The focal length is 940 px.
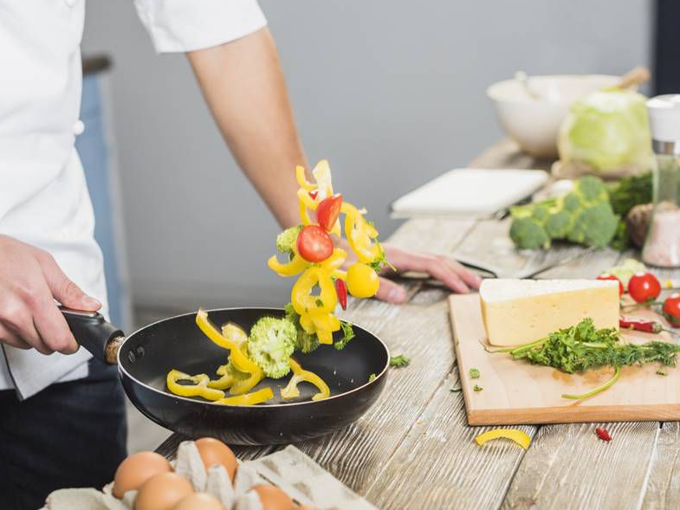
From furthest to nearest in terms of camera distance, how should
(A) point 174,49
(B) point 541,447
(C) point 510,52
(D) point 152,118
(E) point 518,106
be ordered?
(D) point 152,118
(C) point 510,52
(E) point 518,106
(A) point 174,49
(B) point 541,447

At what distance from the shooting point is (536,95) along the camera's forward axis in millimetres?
2395

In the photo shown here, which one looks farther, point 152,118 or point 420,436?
point 152,118

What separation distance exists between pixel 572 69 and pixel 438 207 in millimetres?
1562

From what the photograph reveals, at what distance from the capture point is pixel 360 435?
101 centimetres

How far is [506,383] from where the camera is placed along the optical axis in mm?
1089

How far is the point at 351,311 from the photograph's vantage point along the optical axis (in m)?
1.42

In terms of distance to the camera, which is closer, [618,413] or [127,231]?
[618,413]

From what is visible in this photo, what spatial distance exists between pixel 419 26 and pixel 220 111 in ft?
7.09

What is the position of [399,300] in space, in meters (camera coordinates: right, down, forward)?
(0.09, 0.07, 1.43)

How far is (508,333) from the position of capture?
3.89 feet

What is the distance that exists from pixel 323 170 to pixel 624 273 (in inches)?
24.1

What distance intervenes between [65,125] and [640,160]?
1286 millimetres

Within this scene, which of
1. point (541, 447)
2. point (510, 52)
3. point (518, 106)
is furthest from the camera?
point (510, 52)

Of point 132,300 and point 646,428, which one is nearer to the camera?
point 646,428

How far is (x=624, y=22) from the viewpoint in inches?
124

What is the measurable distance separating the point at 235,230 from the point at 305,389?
293cm

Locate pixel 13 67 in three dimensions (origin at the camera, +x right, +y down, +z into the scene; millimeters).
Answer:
(-401, -231, 1151)

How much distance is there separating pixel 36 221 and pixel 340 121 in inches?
98.8

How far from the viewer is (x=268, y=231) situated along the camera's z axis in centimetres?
391

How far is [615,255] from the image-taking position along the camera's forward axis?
1.65 meters

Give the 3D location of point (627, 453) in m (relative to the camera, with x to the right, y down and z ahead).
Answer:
(0.29, 0.20, 0.96)

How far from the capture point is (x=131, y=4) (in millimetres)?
3948
